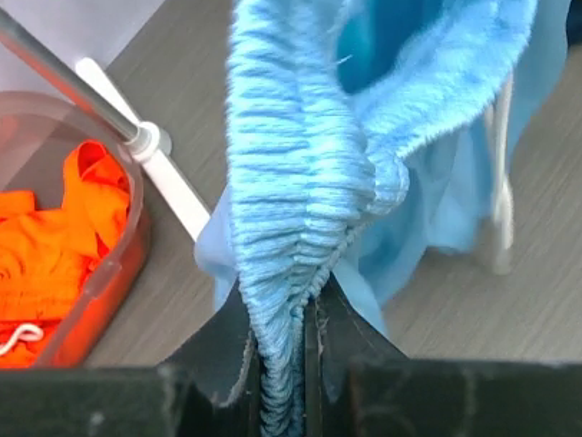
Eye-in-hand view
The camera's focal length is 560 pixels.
In this picture, how far from the camera is the spot at (531,234)?
(1) 766 mm (2) 1196 mm (3) 1868 mm (4) 491 mm
-> 4
Estimate depth: the spot at (207,346).
(1) 147 mm (2) 88 mm
-> 2
Which has more distance from the camera: the spot at (304,271) or the spot at (211,295)?
(1) the spot at (211,295) (2) the spot at (304,271)
-> 1
Along the viewing direction, how far away is the spot at (459,108)?
(1) 334 mm (2) 232 mm (3) 480 mm (4) 162 mm
-> 4
What distance is there between the spot at (459,108) and the spot at (304,271)?
(1) 82 mm (2) 24 mm (3) 153 mm (4) 44 mm
-> 1
